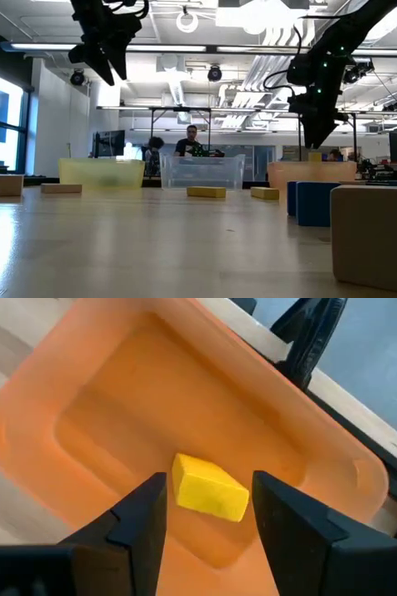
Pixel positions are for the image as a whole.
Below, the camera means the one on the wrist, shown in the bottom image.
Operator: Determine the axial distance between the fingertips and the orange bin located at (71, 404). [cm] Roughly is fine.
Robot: 11
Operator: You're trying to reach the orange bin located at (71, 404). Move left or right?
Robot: left
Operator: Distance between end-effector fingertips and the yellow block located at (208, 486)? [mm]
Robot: 14
